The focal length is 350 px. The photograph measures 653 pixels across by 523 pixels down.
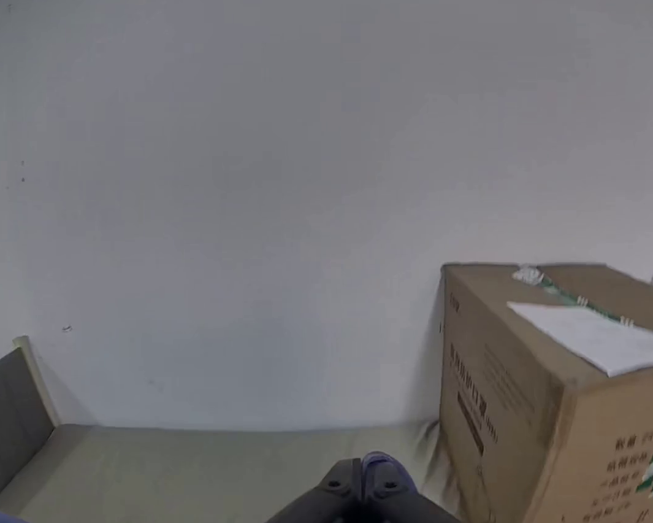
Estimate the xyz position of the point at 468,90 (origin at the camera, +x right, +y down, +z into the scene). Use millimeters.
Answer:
(363, -471, 822)

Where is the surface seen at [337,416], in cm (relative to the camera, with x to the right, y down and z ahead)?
(2.9, 48.3, 101.9)

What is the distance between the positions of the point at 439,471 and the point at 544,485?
1.600ft

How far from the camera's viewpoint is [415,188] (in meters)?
0.89

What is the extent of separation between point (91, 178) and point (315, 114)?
2.287ft

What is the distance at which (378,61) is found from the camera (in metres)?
0.82

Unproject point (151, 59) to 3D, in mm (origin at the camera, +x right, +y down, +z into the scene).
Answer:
(-513, -601, 847)

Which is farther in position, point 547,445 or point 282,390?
point 282,390

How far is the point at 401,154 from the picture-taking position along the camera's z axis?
87.2 centimetres

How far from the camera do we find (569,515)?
0.35 meters

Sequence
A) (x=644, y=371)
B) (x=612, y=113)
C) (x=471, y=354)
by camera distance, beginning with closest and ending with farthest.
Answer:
(x=644, y=371)
(x=471, y=354)
(x=612, y=113)

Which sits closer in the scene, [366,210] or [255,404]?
[366,210]

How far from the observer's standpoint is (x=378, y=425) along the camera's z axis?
1.01 meters

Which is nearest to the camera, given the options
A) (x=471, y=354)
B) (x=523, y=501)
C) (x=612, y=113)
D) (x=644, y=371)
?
(x=644, y=371)

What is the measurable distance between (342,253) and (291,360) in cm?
34.8

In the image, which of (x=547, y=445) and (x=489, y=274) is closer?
(x=547, y=445)

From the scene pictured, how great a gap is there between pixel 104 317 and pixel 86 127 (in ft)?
1.99

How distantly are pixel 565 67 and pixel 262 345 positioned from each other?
4.024 feet

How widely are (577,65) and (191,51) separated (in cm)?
110.1

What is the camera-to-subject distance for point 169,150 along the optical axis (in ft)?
2.95

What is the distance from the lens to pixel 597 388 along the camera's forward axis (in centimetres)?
31.3

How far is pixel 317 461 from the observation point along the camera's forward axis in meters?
0.86

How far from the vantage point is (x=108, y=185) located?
3.019 ft
